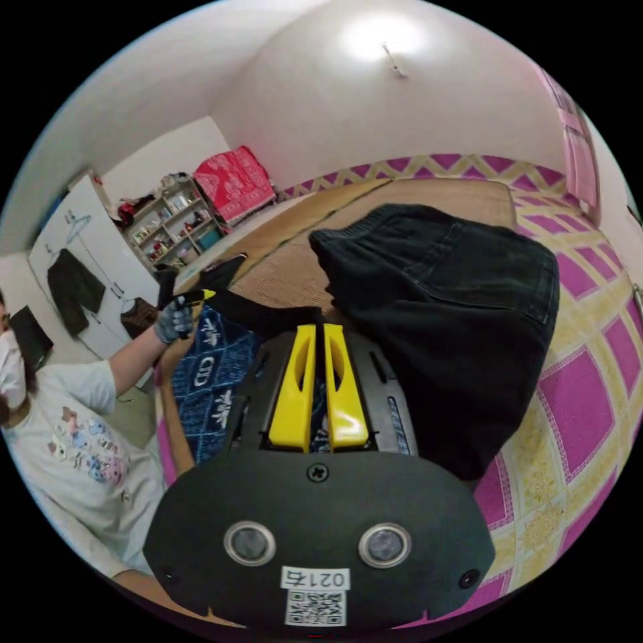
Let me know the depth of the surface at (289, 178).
about 1.99 meters
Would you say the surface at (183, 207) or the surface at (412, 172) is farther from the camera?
the surface at (183, 207)
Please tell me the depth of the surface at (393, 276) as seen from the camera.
about 0.19 meters
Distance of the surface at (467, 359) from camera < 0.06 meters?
no
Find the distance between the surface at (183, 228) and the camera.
about 2.02 meters
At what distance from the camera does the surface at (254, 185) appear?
about 2.12 meters
